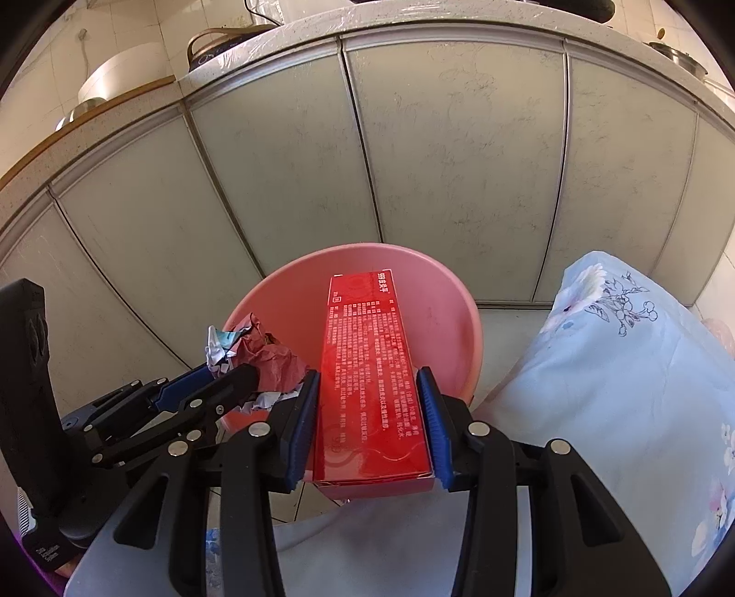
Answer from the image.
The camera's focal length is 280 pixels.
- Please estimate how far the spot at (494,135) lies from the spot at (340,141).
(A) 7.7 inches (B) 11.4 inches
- (B)
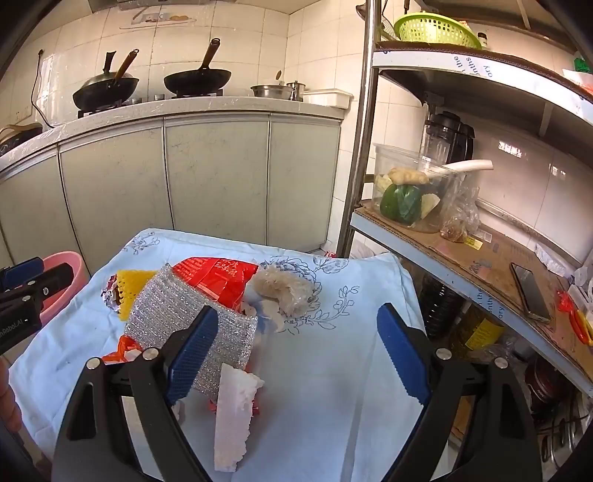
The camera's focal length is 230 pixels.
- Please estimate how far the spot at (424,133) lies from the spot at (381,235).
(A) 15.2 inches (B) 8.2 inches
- (A)
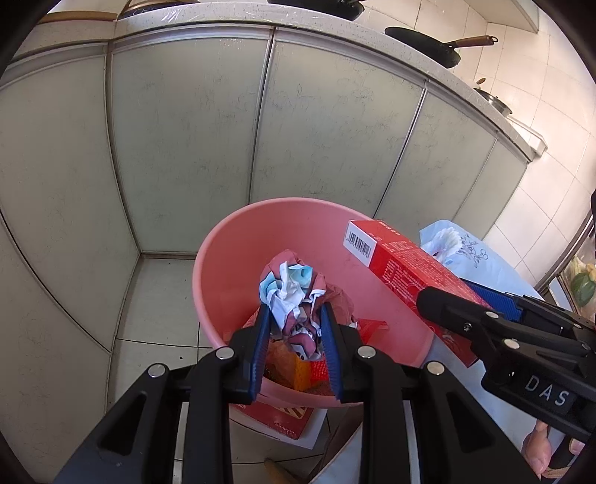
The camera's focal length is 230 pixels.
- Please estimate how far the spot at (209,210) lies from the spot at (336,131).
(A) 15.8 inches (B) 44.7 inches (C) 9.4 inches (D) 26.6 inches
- (A)
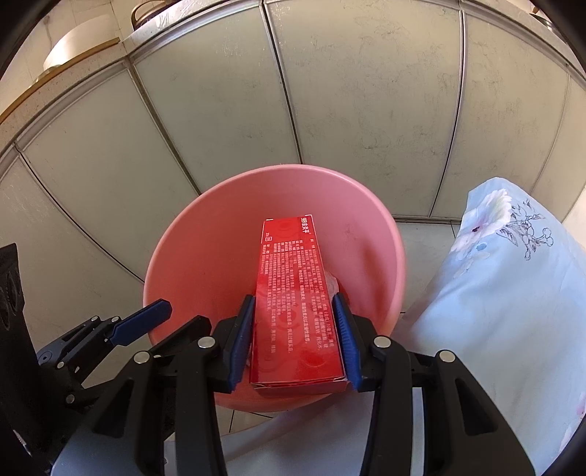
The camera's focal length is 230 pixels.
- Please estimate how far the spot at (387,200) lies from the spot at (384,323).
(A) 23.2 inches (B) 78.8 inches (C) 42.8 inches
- (A)
